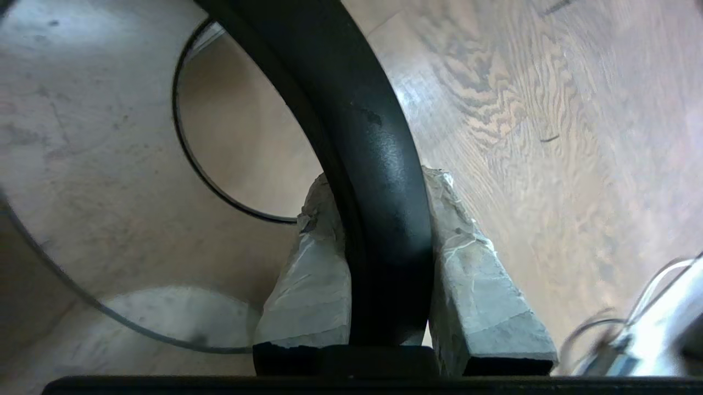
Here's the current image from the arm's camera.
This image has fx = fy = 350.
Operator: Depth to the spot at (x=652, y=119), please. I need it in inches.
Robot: 32.3 inches
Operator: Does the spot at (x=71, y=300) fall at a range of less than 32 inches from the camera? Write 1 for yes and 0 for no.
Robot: 1
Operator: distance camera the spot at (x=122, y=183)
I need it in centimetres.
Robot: 50.6 centimetres
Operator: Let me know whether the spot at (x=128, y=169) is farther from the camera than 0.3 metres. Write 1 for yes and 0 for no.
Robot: 1
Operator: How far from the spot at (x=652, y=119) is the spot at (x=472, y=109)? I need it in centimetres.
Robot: 48.6 centimetres
